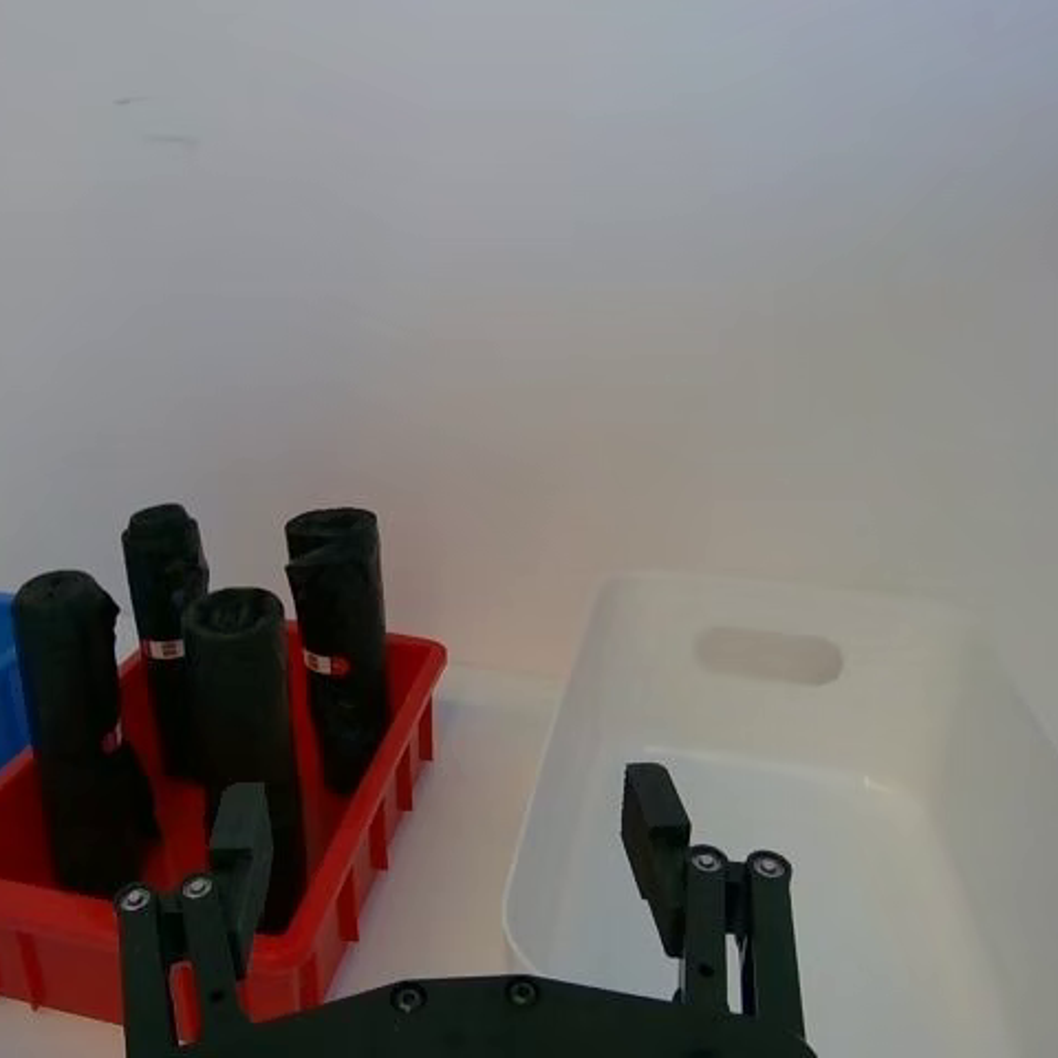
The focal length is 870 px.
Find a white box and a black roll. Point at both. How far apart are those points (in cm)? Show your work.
White box: at (843, 732), depth ≈ 48.1 cm
Black roll: at (100, 810), depth ≈ 39.5 cm
Difference across the image ≈ 38.2 cm
Depth difference = 48.1 − 39.5 = 8.6 cm
Total distance = √(difference across the image² + depth difference²) = √(38.2² + 8.6²) = 39.2 cm
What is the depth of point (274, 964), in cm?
30.6
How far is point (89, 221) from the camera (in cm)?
58.1
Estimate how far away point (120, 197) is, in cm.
56.9
